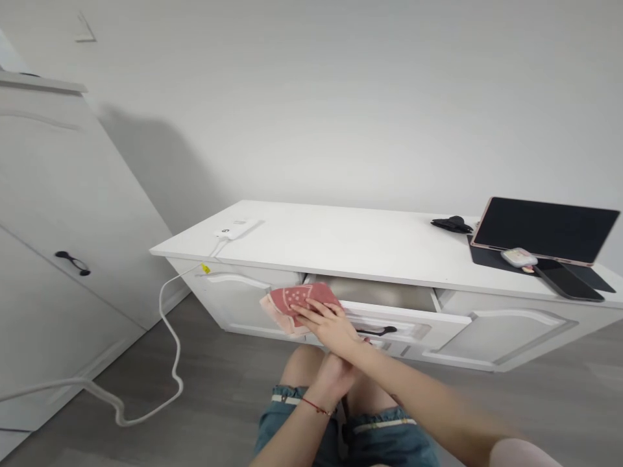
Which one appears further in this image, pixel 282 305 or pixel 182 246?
pixel 182 246

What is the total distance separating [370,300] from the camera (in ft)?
2.09

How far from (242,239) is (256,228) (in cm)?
7.2

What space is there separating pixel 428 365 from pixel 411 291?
25.00 inches

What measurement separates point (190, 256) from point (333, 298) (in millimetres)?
415

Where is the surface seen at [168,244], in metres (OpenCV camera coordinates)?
(-0.403, 0.040, 0.617)

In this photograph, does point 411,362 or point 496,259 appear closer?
point 496,259

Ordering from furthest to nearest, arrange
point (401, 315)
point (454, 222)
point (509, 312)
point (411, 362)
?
1. point (411, 362)
2. point (454, 222)
3. point (509, 312)
4. point (401, 315)

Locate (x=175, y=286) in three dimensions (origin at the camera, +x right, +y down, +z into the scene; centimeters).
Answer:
(-72.3, 37.8, 115.9)

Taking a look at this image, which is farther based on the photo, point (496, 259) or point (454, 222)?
point (454, 222)

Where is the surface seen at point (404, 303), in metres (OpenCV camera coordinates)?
(0.284, 0.284, 0.586)

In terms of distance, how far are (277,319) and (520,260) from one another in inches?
24.52

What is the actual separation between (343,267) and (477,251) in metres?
0.39

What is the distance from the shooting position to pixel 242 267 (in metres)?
0.59

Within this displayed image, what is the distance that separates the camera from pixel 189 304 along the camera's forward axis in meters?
1.19

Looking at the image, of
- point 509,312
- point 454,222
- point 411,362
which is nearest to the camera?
point 509,312

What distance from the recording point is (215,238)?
1.996 ft

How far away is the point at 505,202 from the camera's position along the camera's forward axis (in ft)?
1.71

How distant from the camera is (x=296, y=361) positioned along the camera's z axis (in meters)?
0.50

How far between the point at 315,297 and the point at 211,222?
1.596ft

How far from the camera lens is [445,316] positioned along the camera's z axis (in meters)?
0.38

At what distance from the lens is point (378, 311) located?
41.2 centimetres

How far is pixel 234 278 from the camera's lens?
25.25 inches
